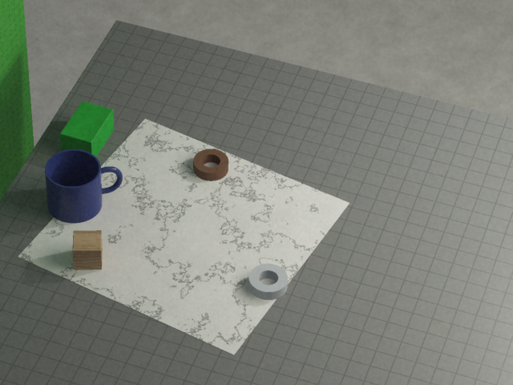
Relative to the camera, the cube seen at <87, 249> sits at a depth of 10 ft.
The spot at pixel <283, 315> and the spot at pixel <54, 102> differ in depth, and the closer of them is the spot at pixel <283, 315>.
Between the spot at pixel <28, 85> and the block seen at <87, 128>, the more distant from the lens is the spot at pixel <28, 85>.
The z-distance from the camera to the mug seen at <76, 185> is 10 ft.
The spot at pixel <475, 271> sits 10 ft from the camera.
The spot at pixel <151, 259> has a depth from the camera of 10 ft.
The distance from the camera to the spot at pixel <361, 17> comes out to 15 ft.
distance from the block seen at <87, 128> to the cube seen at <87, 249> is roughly 1 ft
